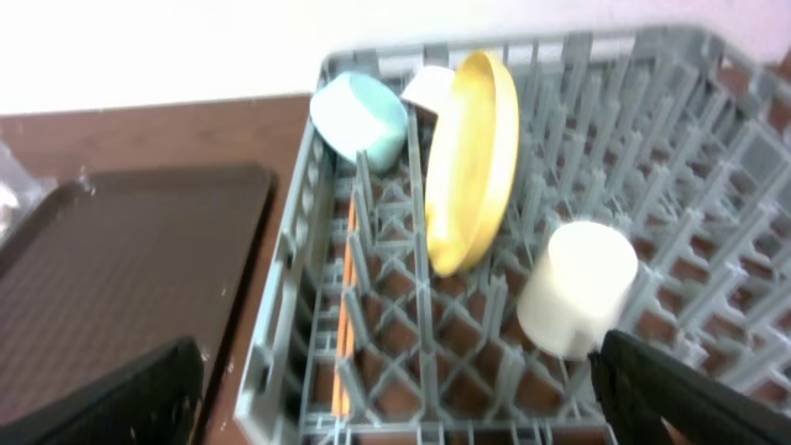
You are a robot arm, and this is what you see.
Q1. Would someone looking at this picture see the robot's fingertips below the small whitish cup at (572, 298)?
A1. Yes

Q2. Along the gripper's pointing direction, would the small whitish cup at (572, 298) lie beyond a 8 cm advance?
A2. Yes

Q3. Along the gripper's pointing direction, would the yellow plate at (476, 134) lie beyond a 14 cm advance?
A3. Yes

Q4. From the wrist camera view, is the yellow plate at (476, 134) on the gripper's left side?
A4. No

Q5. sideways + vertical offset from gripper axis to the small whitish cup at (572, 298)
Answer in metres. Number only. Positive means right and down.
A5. [0.121, 0.088]

